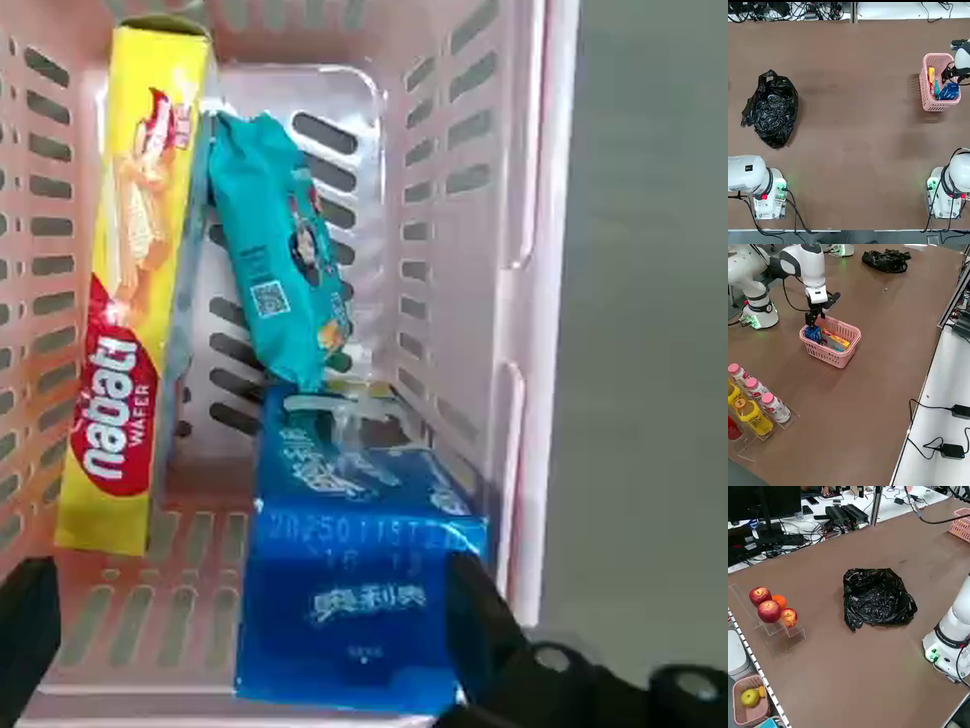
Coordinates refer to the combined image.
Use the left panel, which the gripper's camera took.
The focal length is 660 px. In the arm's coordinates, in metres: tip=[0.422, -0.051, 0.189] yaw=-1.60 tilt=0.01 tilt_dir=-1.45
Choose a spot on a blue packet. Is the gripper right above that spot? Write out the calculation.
Blue packet: at (359, 569)
Spot straight below the gripper: (258, 542)
Offset right in the image ≈ 0.025 m
Offset up in the image ≈ -0.007 m
Image right, in the arm's axes = (cos(yaw), sin(yaw)) = (cos(-1.60), sin(-1.60)) = (-0.029, -1.000)
Image up, in the arm's axes = (-sin(yaw), cos(yaw)) = (1.000, -0.029)
Move = offset right * image right + offset up * image up = 0.025 * (-0.029, -1.000) + (-0.007) * (1.000, -0.029) = (-0.008, -0.025) m
Target = tip + move = (0.422, -0.051) + (-0.008, -0.025) = (0.414, -0.076) m
Distance to move = sqrt((-0.008)^2 + (-0.025)^2) = 0.026 m
Lined up (within 0.02 m)? 0.026 >= 0.02, so no
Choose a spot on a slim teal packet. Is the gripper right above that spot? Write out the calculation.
Slim teal packet: at (277, 251)
Spot straight below the gripper: (258, 542)
Offset right in the image ≈ 0.004 m
Offset up in the image ≈ 0.073 m
Image right, in the arm's axes = (cos(yaw), sin(yaw)) = (cos(-1.60), sin(-1.60)) = (-0.029, -1.000)
Image up, in the arm's axes = (-sin(yaw), cos(yaw)) = (1.000, -0.029)
Move = offset right * image right + offset up * image up = 0.004 * (-0.029, -1.000) + 0.073 * (1.000, -0.029) = (0.073, -0.006) m
Target = tip + move = (0.422, -0.051) + (0.073, -0.006) = (0.495, -0.057) m
Distance to move = sqrt(0.073^2 + (-0.006)^2) = 0.073 m
Lined up (within 0.02 m)? 0.073 >= 0.02, so no
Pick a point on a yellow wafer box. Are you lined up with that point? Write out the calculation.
Yellow wafer box: at (130, 360)
Spot straight below the gripper: (258, 542)
Offset right in the image ≈ -0.049 m
Offset up in the image ≈ 0.034 m
Image right, in the arm's axes = (cos(yaw), sin(yaw)) = (cos(-1.60), sin(-1.60)) = (-0.029, -1.000)
Image up, in the arm's axes = (-sin(yaw), cos(yaw)) = (1.000, -0.029)
Move = offset right * image right + offset up * image up = -0.049 * (-0.029, -1.000) + 0.034 * (1.000, -0.029) = (0.035, 0.048) m
Target = tip + move = (0.422, -0.051) + (0.035, 0.048) = (0.457, -0.003) m
Distance to move = sqrt(0.035^2 + 0.048^2) = 0.059 m
Lined up (within 0.02 m)? 0.059 >= 0.02, so no
